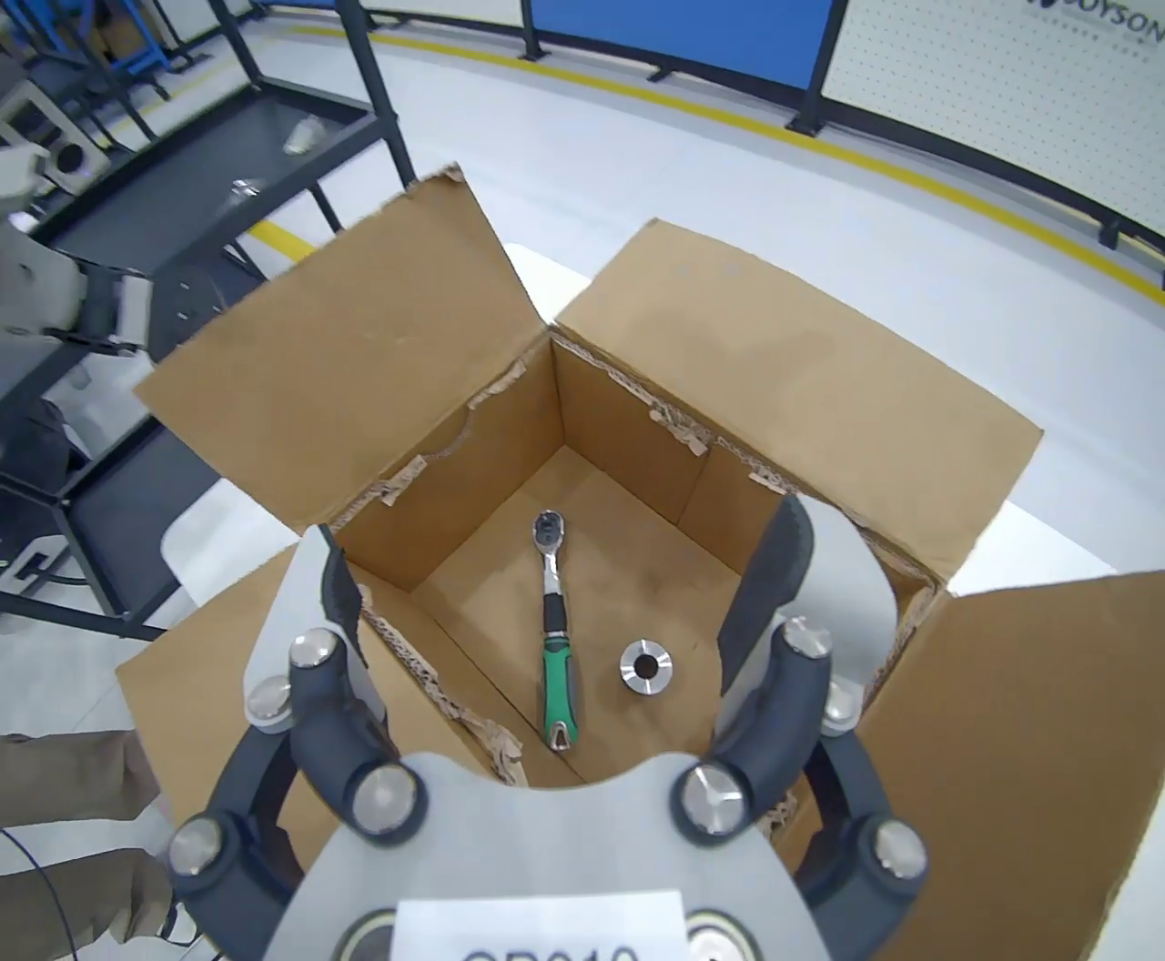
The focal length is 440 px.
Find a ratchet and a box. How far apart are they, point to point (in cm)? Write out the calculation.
Ratchet: pixel (557, 629), depth: about 36.6 cm
Box: pixel (626, 449), depth: about 38.1 cm
Offset in the image plane: about 16.0 cm
Depth offset = 38.1 - 36.6 = 1.5 cm
Distance = sqrt(offset in the image plane^2 + depth offset^2) = sqrt(16.0^2 + 1.5^2) = 16.1 cm
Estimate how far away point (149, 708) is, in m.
0.221
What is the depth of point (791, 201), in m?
1.552
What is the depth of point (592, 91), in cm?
194.2
